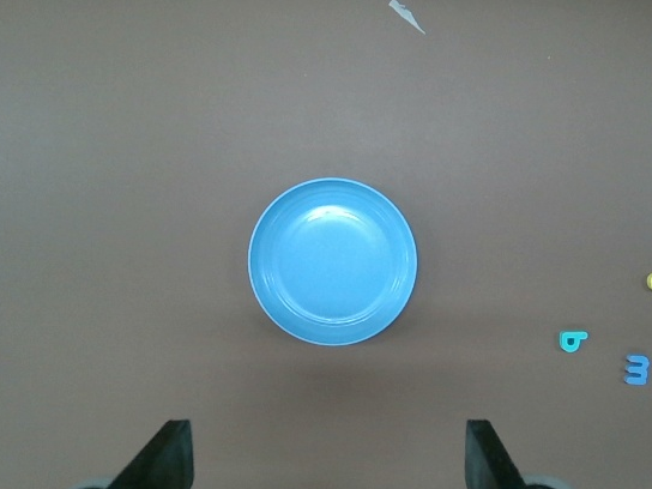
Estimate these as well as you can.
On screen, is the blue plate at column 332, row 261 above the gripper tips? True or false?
True
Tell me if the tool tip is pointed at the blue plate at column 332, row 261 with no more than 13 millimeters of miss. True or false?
False
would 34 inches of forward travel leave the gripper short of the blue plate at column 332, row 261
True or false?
False
